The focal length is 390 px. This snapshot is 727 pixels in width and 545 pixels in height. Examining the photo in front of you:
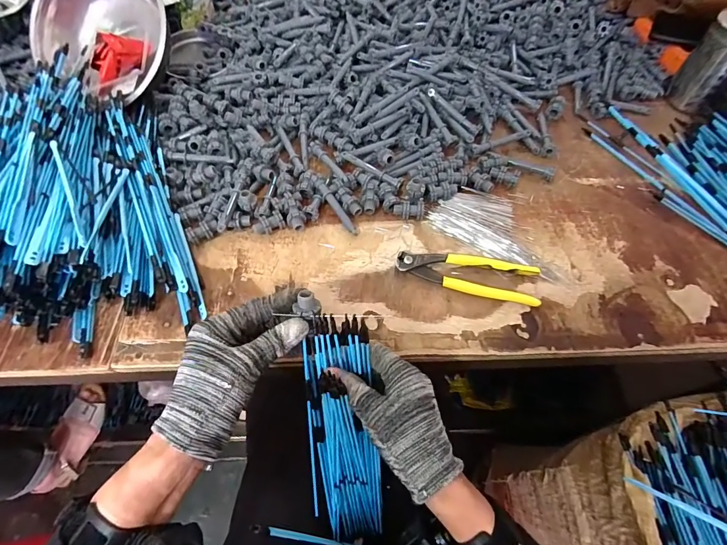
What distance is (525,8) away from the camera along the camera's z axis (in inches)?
26.82

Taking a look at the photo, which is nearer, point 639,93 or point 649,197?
point 649,197

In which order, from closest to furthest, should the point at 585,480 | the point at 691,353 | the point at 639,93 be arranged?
1. the point at 691,353
2. the point at 585,480
3. the point at 639,93

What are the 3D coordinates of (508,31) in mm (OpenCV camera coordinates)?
(251, -418, 672)

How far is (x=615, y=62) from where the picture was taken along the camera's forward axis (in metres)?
0.639

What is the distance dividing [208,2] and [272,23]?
158mm

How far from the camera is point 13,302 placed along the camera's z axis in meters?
0.386

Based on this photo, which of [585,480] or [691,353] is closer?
[691,353]

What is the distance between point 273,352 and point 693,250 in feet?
1.673

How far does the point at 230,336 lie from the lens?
30.7 centimetres

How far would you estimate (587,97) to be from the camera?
61.5 centimetres

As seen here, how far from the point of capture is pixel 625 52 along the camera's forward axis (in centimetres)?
64.8

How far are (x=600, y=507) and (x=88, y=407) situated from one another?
1057 millimetres

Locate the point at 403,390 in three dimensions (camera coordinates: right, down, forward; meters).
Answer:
(0.033, 0.097, 0.318)

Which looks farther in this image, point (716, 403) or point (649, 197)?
point (649, 197)

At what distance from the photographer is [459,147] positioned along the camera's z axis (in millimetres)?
557

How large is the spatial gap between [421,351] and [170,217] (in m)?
0.339

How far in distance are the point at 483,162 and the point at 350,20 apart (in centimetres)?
34.7

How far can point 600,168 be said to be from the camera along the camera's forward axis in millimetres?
550

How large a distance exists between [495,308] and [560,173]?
0.237 m

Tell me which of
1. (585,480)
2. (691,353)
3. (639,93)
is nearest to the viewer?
(691,353)

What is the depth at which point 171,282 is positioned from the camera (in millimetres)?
431

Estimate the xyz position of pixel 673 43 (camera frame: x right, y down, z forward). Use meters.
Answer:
(0.485, -0.358, 0.607)
